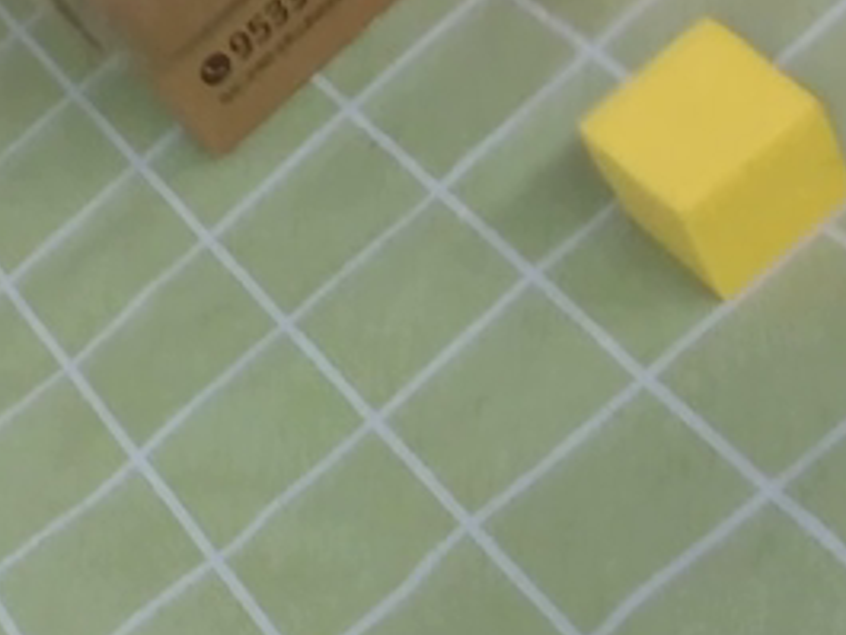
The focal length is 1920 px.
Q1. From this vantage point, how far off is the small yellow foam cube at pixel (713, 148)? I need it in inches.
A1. 15 inches

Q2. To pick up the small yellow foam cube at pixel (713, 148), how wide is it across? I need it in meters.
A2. 0.04 meters

